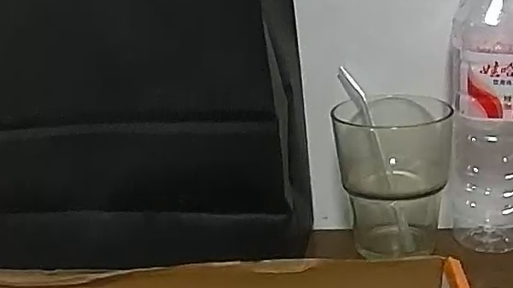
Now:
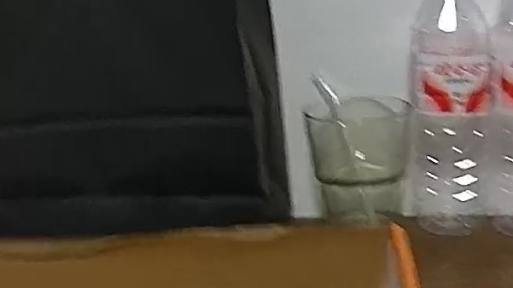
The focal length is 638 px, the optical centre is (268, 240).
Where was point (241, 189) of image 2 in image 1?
[263, 206]
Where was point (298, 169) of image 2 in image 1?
[322, 178]
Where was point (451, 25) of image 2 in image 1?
[498, 19]
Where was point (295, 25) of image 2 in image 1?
[319, 14]
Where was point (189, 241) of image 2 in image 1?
[206, 273]
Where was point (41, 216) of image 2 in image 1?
[33, 230]
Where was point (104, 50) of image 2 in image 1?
[102, 44]
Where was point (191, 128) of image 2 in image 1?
[204, 134]
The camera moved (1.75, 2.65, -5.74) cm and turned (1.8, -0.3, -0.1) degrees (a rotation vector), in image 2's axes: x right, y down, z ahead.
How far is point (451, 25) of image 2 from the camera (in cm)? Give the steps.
Match in image 1: (498, 19)
Lens distortion: too large to triangulate
Depth ~ 43.9 cm
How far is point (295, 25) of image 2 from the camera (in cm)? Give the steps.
Match in image 1: (319, 14)
Lens distortion: too large to triangulate
Depth ~ 50.6 cm
